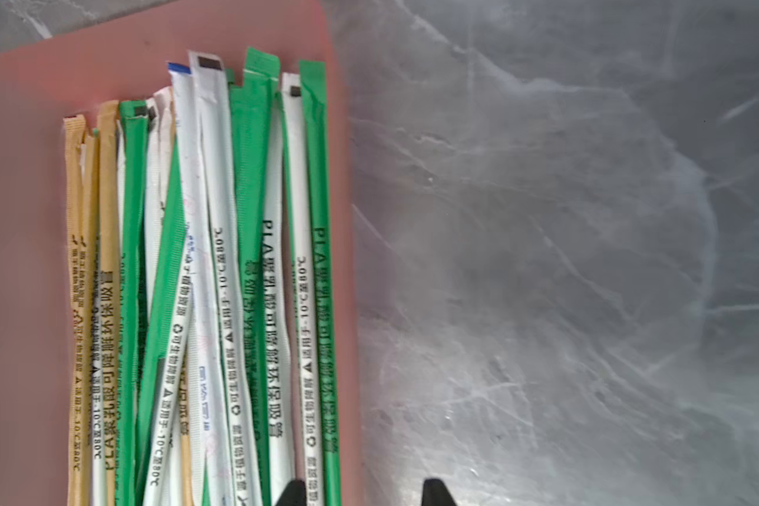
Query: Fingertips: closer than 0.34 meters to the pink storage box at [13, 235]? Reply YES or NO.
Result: YES
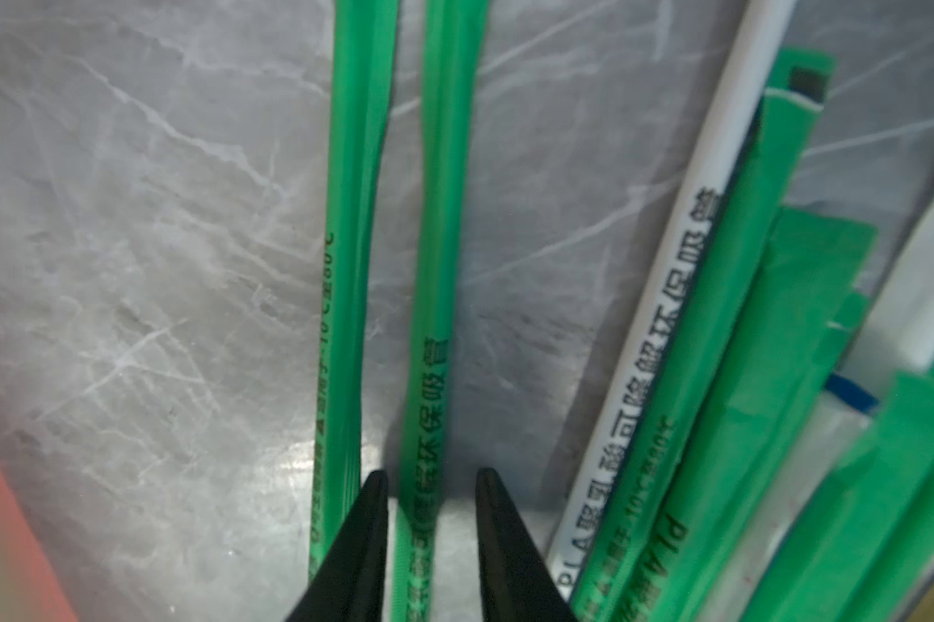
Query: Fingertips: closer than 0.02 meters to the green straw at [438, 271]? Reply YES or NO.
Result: NO
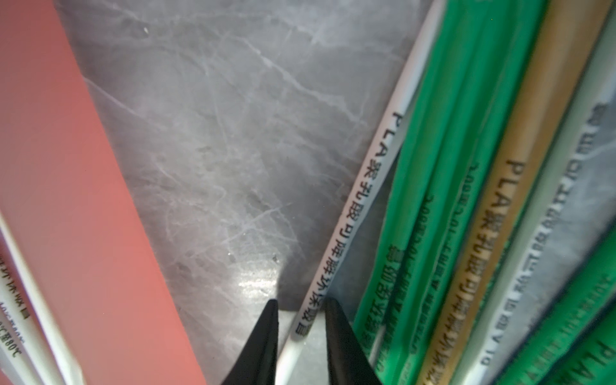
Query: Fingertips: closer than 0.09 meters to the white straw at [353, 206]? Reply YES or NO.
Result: YES
